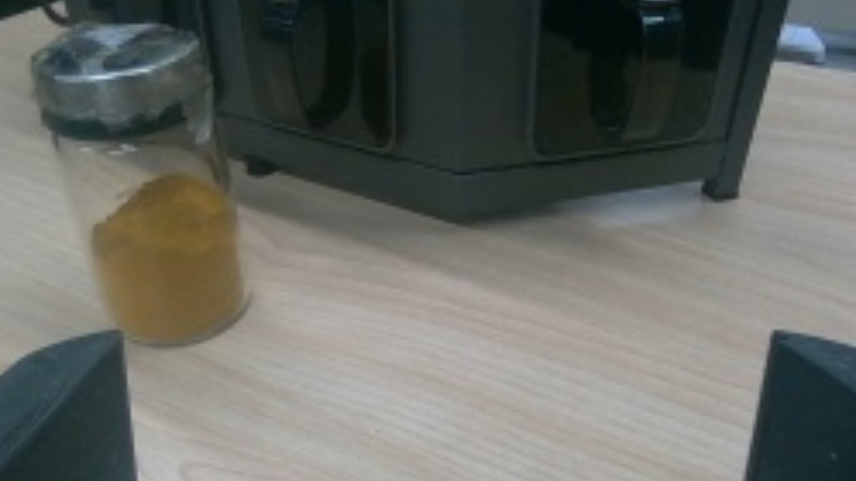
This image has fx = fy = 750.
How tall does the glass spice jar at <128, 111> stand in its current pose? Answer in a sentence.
The glass spice jar at <128, 111> stands 108 mm high.
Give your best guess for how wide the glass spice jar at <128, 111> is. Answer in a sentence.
In reality, the glass spice jar at <128, 111> is 56 mm wide.
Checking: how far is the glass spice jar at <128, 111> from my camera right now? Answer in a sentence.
Seen from the camera, the glass spice jar at <128, 111> lies at a depth of 234 mm.
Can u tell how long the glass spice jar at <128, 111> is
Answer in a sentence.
The maximum extent of the glass spice jar at <128, 111> is roughly 116 mm.
